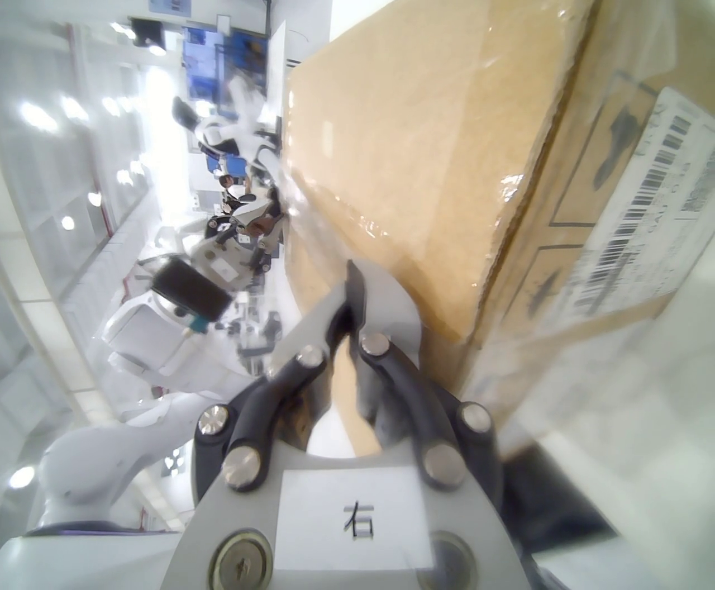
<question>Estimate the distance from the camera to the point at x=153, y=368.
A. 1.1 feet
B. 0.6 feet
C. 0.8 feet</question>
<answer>A.</answer>
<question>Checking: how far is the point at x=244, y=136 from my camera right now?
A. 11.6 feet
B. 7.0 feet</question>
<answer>B.</answer>
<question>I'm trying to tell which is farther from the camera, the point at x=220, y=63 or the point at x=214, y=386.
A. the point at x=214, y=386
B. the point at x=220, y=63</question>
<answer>B.</answer>
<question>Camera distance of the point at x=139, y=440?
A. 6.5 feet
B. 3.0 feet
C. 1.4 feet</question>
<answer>C.</answer>
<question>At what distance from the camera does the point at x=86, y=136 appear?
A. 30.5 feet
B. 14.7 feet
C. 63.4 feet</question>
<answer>B.</answer>
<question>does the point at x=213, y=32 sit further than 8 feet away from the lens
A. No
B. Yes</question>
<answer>B.</answer>
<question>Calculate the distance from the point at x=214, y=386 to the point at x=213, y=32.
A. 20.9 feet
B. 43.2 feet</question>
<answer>A.</answer>
